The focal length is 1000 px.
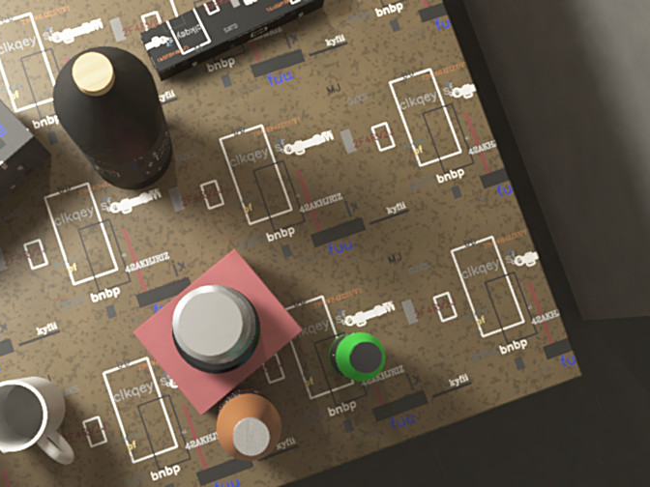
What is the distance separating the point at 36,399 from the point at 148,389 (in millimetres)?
116

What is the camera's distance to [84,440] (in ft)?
3.399

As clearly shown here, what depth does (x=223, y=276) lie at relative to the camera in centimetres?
99.5

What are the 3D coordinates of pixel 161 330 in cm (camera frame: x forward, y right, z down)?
(98.4, -16.2, 8.7)

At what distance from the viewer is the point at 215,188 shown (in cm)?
107.5

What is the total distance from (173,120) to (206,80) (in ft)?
0.186

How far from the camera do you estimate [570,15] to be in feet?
4.719

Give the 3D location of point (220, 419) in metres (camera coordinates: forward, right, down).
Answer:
(0.910, -0.096, 0.161)

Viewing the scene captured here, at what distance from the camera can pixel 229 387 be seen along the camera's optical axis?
0.985 meters

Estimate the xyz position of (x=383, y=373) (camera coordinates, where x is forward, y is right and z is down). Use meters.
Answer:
(1.073, 0.062, 0.139)

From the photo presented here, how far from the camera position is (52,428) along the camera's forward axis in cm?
99.0

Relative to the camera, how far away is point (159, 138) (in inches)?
36.42

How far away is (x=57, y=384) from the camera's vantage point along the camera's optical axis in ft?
3.409

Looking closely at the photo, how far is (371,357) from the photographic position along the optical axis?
0.949 m

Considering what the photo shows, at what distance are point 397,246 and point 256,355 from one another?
205 mm

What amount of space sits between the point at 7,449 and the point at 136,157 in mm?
301

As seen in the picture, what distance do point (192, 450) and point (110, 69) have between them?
1.481 ft
